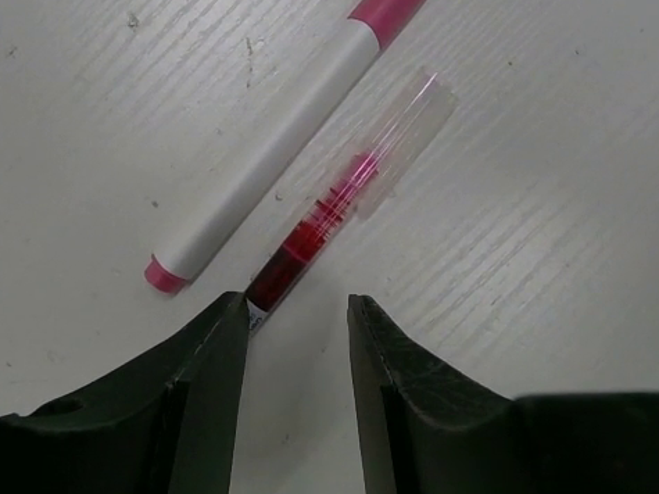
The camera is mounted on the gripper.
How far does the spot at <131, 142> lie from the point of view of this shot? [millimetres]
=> 152 millimetres
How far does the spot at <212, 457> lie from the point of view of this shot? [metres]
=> 0.104 metres
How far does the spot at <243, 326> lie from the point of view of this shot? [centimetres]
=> 14.4 centimetres
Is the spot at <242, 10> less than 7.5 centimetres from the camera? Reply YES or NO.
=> NO
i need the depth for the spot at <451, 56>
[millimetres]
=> 157 millimetres
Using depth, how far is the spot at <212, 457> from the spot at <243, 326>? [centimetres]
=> 4.5 centimetres
